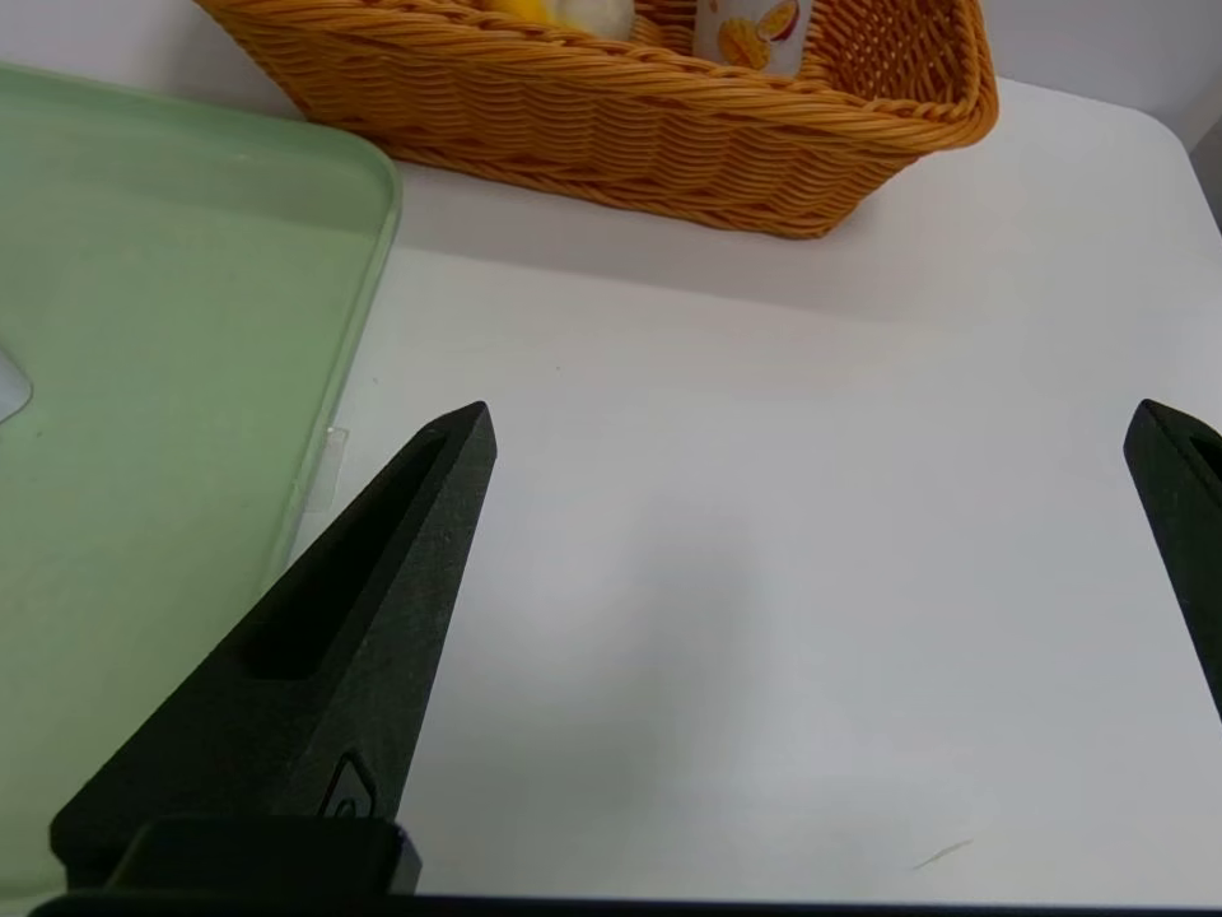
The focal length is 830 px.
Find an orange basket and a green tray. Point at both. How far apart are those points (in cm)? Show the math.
Orange basket: pixel (630, 125), depth ≈ 29.6 cm
Green tray: pixel (154, 231), depth ≈ 28.9 cm
Gap across the image ≈ 17.2 cm
Depth gap = 29.6 - 28.9 = 0.7 cm
Distance = √(gap across the image² + depth gap²) = √(17.2² + 0.7²) = 17.2 cm
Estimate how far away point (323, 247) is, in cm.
30.3
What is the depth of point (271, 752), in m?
0.070
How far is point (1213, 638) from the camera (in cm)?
10.4
